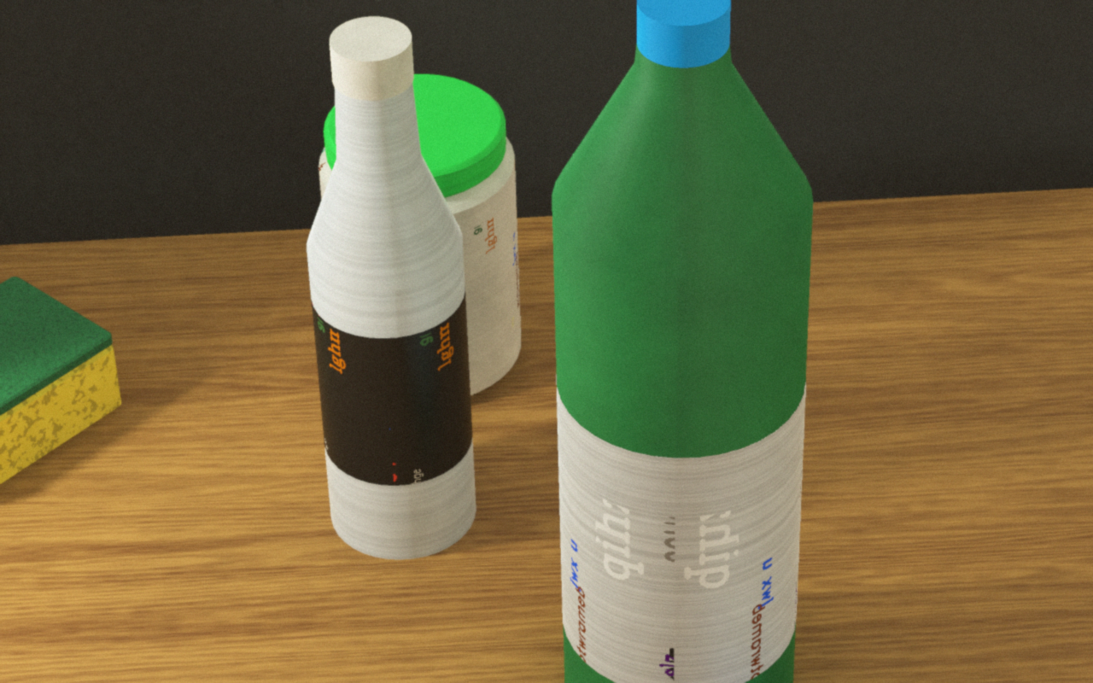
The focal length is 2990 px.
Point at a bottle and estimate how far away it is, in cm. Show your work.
Pixel: (389, 314)
Edges: (311, 292), (464, 283)
Span in pixels = √((464 − 311)² + (292 − 283)²) = 153 px
True span ≈ 5.9 cm
Depth = focal length × true span / span in pixels = 2990 × 5.9 / 153 = 115.3 cm
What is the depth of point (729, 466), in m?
1.03
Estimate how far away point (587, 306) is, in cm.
100.0
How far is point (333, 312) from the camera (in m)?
1.14
